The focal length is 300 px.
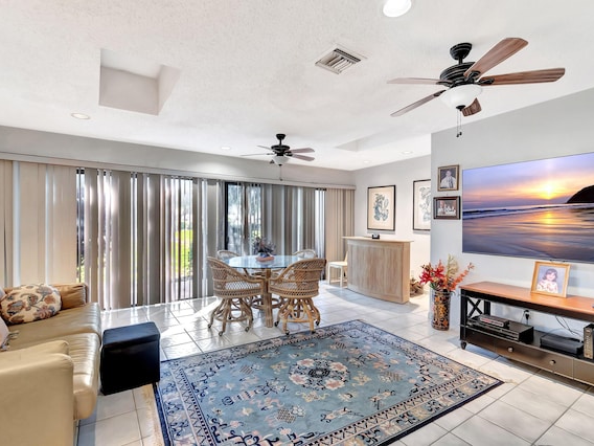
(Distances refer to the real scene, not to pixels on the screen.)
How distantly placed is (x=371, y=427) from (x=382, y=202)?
4.99m

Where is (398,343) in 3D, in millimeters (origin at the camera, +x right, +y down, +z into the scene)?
(1120, 1325, 3286)

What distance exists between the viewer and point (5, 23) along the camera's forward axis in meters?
1.74

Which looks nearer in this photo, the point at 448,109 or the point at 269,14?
the point at 269,14

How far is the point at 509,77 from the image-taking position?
1879 mm

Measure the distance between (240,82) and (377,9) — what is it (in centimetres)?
126

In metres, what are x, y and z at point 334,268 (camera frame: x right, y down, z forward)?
(0.82, 1.01, 6.63)

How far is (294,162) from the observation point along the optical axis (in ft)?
20.0

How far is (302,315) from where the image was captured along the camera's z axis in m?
4.23

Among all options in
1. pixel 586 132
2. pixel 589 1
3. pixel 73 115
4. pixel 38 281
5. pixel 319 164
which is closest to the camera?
pixel 589 1

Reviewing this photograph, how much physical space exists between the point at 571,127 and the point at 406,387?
2.84 meters

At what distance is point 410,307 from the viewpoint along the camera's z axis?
4.71 meters

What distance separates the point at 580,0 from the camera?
159cm

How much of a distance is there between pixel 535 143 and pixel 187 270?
5014 mm

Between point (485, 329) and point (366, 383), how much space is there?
4.63 ft

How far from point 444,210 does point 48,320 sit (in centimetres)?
437

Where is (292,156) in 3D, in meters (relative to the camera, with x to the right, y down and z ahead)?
(-0.06, -0.90, 4.06)

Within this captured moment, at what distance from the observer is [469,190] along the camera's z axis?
11.7 ft

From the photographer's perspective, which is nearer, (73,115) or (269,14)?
(269,14)

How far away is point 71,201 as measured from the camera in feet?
13.6

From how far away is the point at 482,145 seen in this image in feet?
11.4

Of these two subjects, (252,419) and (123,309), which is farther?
(123,309)

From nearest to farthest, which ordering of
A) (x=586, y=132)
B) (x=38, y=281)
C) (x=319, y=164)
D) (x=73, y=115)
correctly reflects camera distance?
1. (x=586, y=132)
2. (x=73, y=115)
3. (x=38, y=281)
4. (x=319, y=164)
